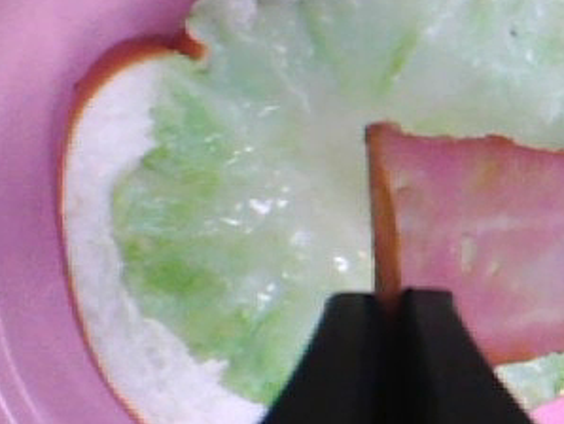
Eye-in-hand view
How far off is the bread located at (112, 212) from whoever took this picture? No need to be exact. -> 20 centimeters.
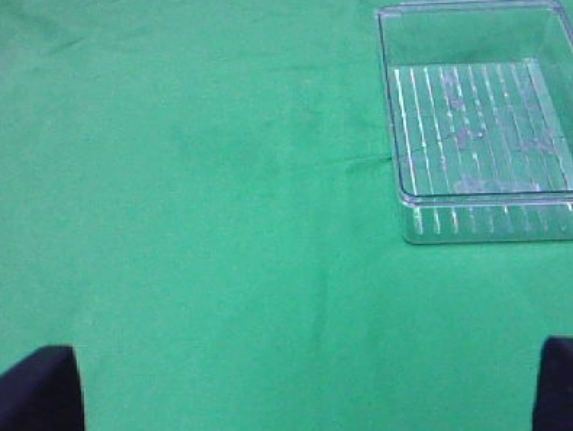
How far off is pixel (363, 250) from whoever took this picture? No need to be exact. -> 44 centimeters.
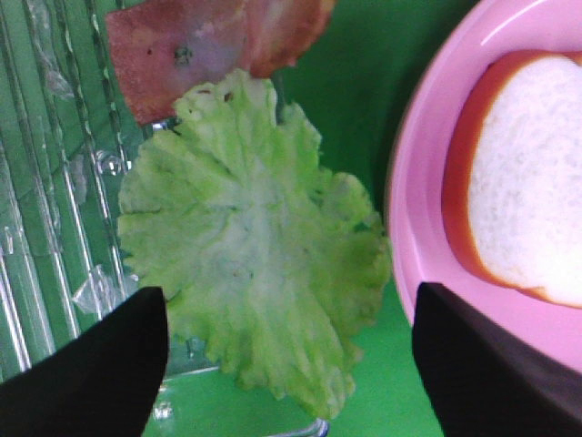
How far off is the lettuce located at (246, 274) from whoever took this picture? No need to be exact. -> 16 centimeters.
